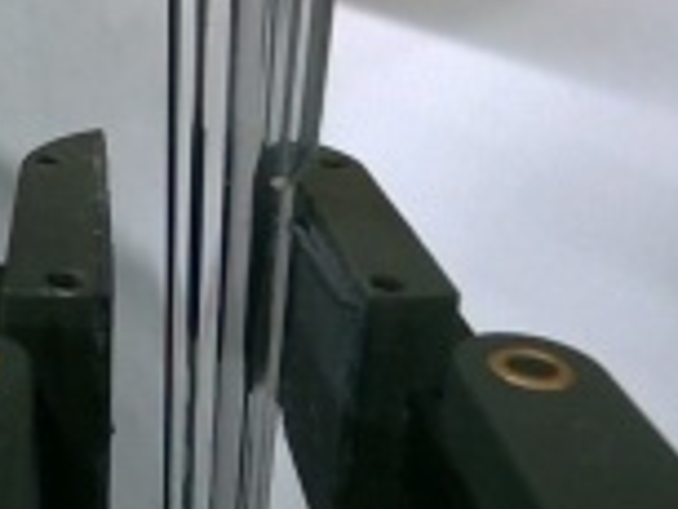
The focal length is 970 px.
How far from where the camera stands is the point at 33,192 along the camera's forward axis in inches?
3.49

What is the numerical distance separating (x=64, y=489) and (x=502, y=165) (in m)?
0.153

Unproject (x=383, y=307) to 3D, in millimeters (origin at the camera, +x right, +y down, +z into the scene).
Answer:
(3, 4, 78)

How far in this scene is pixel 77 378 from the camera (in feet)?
0.247

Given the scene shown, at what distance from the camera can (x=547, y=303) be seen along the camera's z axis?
0.647 ft

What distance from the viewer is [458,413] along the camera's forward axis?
2.93 inches

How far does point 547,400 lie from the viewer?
0.073m

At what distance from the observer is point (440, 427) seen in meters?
0.077

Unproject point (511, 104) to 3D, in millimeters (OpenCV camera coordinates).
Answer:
(36, -33, 222)

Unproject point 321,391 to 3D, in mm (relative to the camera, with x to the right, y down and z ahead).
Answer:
(-2, 12, 86)

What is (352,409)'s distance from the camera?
81 mm

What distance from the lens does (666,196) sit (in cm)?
20.1

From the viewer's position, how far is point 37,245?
8.0 centimetres
